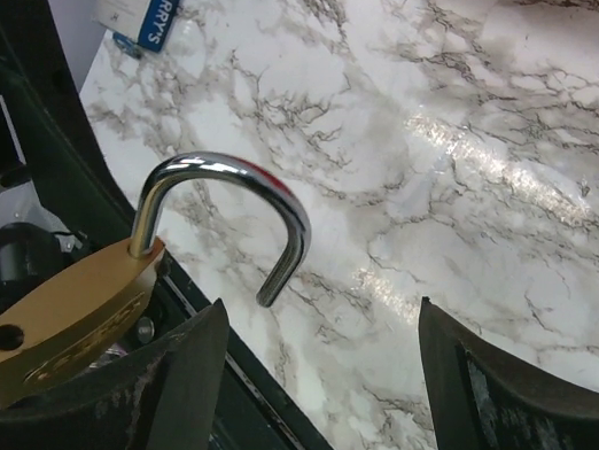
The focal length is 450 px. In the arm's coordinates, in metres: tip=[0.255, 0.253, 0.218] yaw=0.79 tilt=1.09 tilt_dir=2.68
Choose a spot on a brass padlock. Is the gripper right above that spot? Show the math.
Brass padlock: at (63, 325)
Going straight down, the gripper lands at: (478, 314)
Offset right in the picture ≈ -0.061 m
Offset up in the picture ≈ -0.003 m
Picture right, in the arm's axes = (cos(yaw), sin(yaw)) = (cos(0.79), sin(0.79)) = (0.704, 0.710)
Picture up, in the arm's axes = (-sin(yaw), cos(yaw)) = (-0.710, 0.704)
Move = offset right × picture right + offset up × picture up = -0.061 × (0.704, 0.710) + (-0.003) × (-0.710, 0.704) = (-0.041, -0.045) m
Goal = tip + move = (0.255, 0.253) + (-0.041, -0.045) = (0.214, 0.208) m
Length of the move = √((-0.041)² + (-0.045)²) = 0.061 m
Lined up (within 0.02 m)? 0.061 ≥ 0.02, so no
